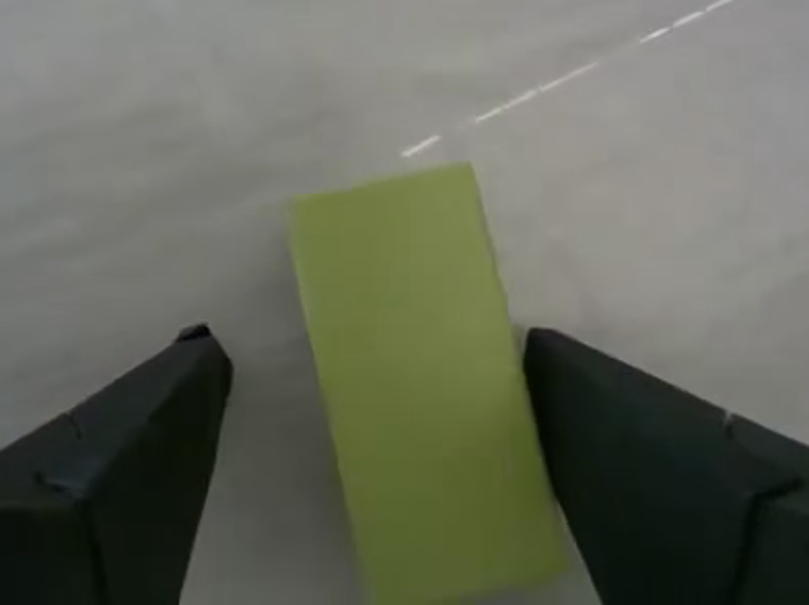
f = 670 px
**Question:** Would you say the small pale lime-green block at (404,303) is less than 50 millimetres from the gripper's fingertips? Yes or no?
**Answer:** Yes.

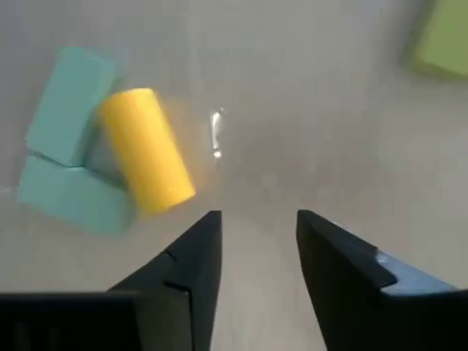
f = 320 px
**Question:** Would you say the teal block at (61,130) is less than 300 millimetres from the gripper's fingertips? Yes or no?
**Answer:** Yes.

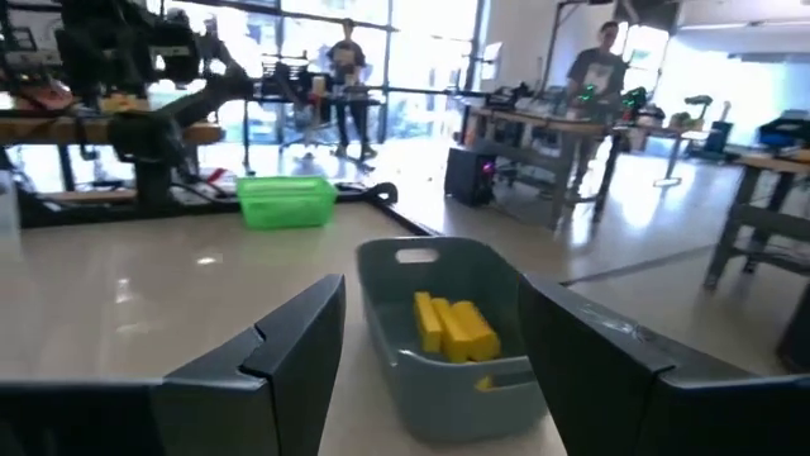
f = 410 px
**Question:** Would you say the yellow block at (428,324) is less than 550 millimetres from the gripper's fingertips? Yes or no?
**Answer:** Yes.

